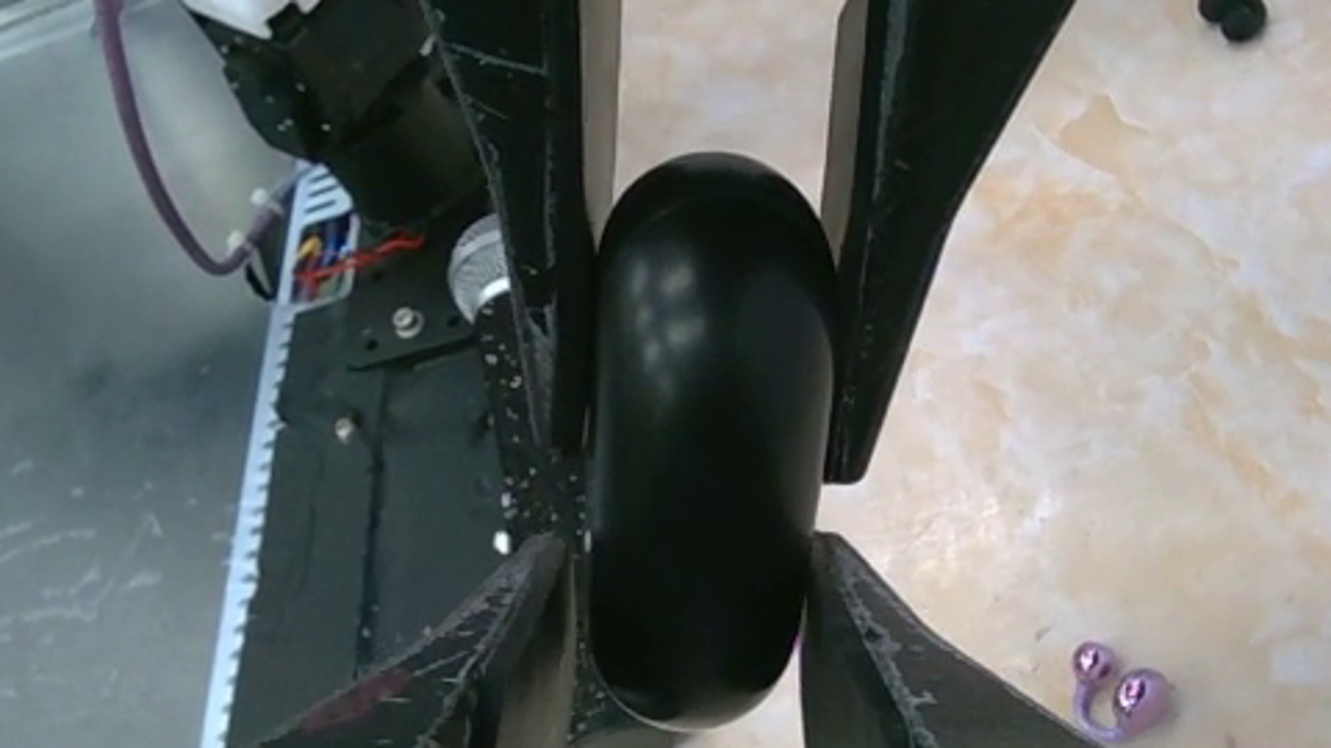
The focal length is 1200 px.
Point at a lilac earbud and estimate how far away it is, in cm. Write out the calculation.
Location: (1138, 693)
Edge pixels: (1074, 692), (1171, 692)
Size in the image = 1171 - 1074 = 97 px
Actual size: about 2.7 cm
Depth = focal length * actual size / size in the image = 1200 * 2.7 / 97 = 33.4 cm
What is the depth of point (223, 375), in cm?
55.6
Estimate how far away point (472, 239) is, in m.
0.477
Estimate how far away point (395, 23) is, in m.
0.472
